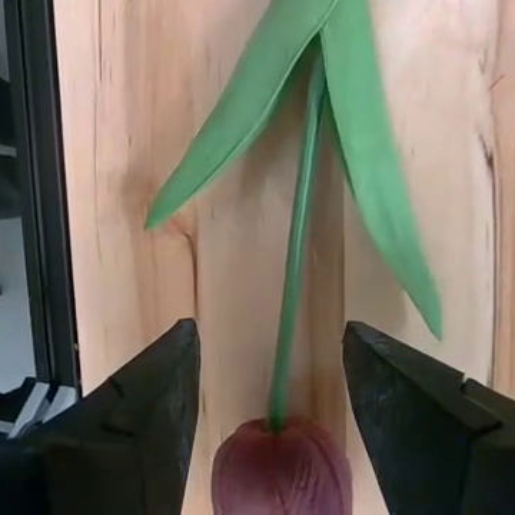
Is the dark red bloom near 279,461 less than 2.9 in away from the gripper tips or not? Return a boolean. True
